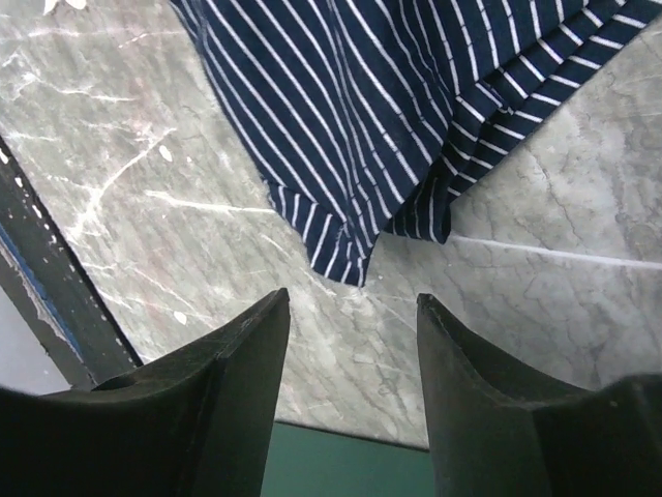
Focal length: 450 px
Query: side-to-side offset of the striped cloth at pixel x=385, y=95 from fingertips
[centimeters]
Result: 1.1 centimeters right
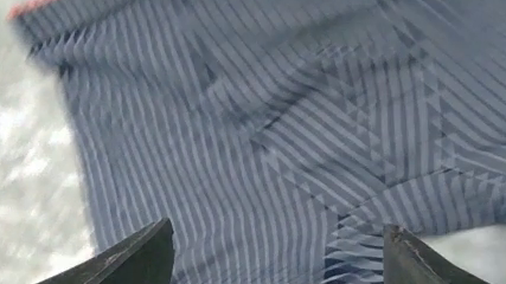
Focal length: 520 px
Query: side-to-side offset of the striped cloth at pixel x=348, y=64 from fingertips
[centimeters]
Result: 3.6 centimeters right
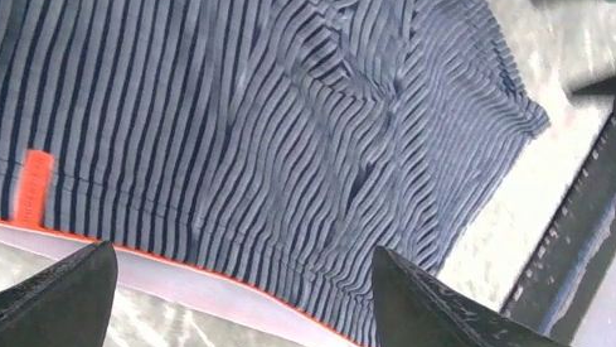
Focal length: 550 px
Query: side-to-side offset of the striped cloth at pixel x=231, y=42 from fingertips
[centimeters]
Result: 1.1 centimeters left
